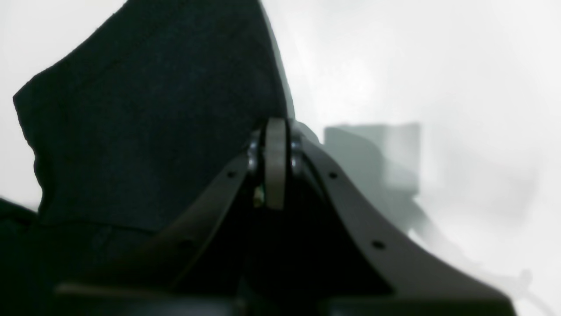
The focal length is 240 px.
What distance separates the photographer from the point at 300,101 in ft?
0.397

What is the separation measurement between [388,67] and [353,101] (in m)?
0.020

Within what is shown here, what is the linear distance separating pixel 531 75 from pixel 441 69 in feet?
0.107

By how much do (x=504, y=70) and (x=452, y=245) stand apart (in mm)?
78

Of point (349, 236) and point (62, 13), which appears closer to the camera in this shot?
point (349, 236)

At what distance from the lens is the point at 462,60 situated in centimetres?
9.8

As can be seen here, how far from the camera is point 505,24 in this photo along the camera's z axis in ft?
0.304

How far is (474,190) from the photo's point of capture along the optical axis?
10.5 cm

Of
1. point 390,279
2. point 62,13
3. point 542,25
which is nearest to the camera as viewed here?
point 390,279

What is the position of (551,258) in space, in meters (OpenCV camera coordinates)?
(0.117, 0.043, 0.101)

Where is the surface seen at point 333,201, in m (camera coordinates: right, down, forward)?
(0.016, 0.013, 0.072)

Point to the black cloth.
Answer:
(152,109)

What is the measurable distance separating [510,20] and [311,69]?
79 mm

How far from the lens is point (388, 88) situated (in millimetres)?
108

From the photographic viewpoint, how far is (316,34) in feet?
0.370

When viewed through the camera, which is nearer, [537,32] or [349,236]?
[349,236]

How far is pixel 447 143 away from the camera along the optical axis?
0.105m

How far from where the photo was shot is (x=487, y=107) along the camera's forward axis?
99mm
